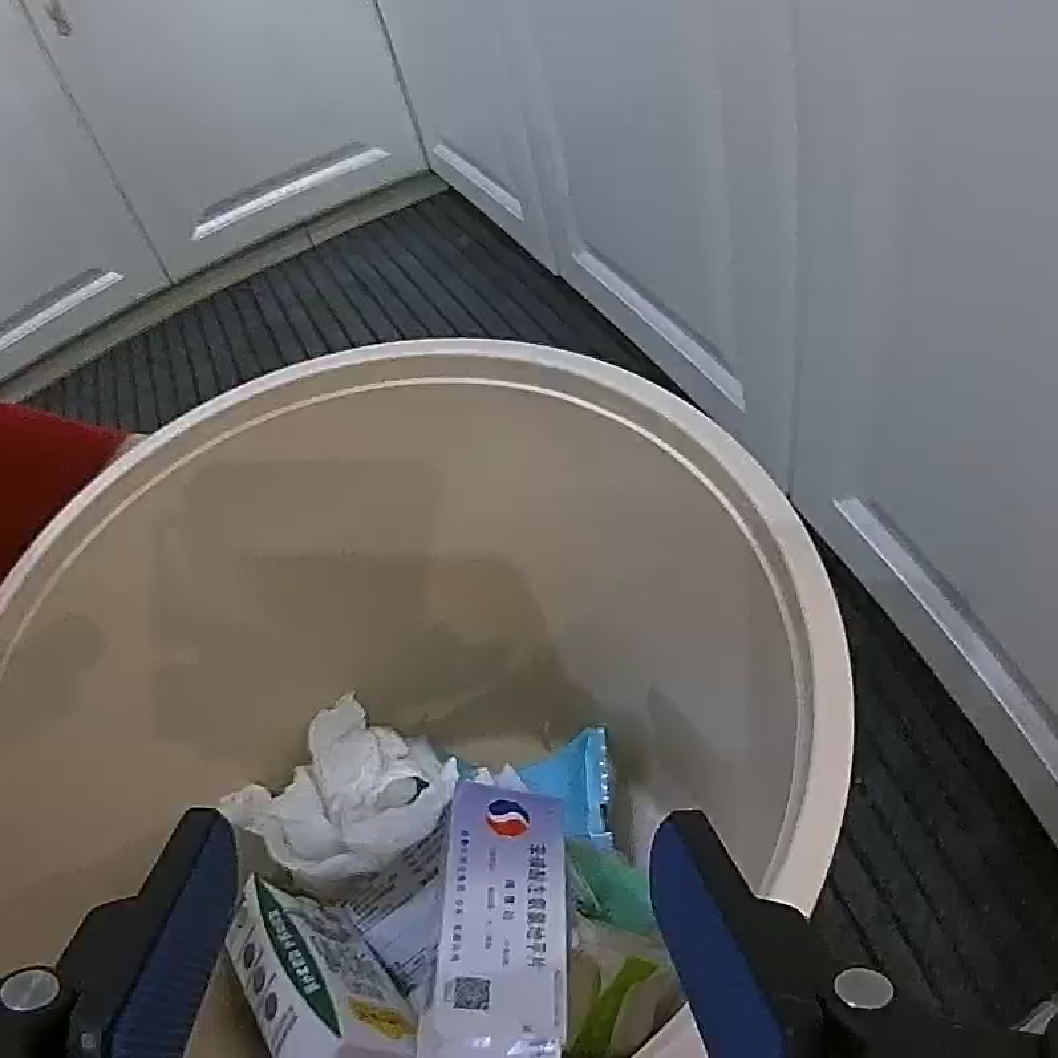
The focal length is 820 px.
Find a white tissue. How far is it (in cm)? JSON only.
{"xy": [368, 794], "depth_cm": 36.7}
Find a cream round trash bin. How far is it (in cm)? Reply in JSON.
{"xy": [507, 543], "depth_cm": 32.3}
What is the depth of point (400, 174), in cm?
120.9
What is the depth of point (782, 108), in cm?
40.0
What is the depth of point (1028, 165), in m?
0.253
